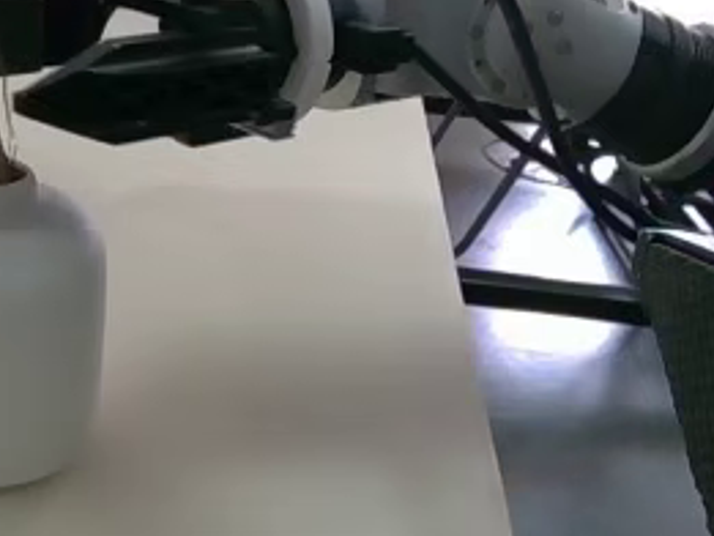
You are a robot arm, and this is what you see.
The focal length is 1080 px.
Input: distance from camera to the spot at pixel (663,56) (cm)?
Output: 40.7 centimeters.
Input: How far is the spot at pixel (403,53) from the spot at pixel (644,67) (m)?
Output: 0.087 meters.
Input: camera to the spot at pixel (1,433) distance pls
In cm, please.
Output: 33.6 centimeters.
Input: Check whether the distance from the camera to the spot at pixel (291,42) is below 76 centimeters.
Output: Yes.
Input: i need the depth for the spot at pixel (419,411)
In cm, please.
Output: 42.5 centimeters.
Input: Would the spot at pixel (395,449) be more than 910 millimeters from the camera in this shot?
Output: No.
